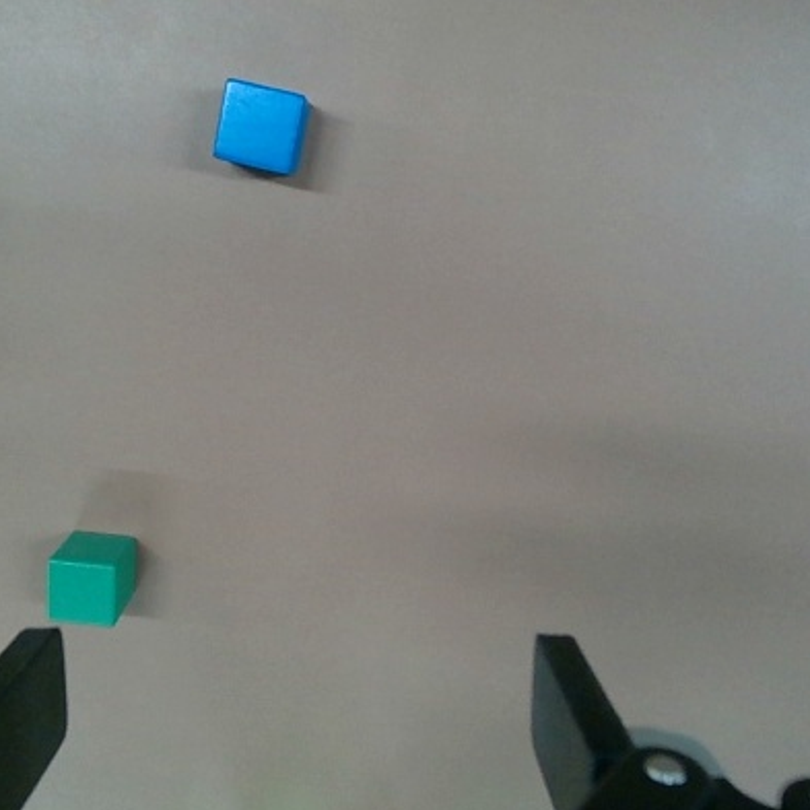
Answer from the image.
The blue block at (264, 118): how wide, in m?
Just about 0.054 metres.
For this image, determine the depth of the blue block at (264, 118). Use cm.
49.7 centimetres.
